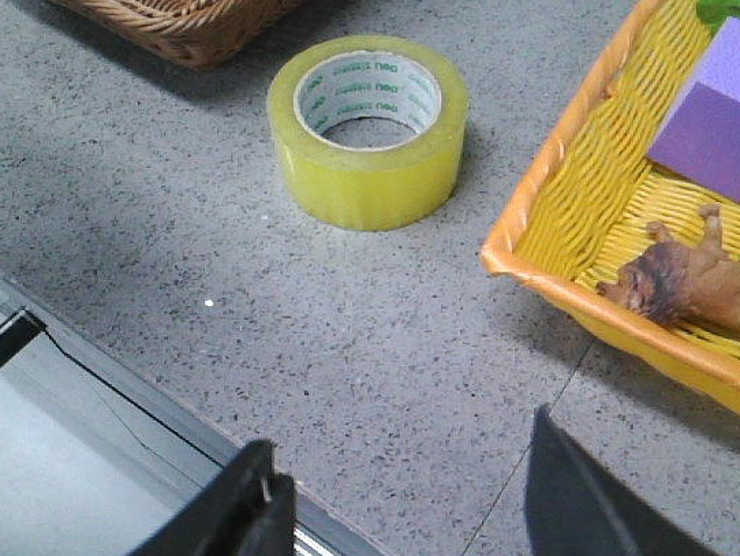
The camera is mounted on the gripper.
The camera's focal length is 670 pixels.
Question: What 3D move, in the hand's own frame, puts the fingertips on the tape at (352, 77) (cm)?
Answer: 2.9 cm left / 5.4 cm up / 32.7 cm forward

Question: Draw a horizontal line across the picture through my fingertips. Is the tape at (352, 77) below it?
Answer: no

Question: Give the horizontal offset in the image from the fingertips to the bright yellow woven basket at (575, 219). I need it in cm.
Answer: 8.7 cm right

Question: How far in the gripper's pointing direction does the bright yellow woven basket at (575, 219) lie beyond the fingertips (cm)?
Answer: 23.3 cm

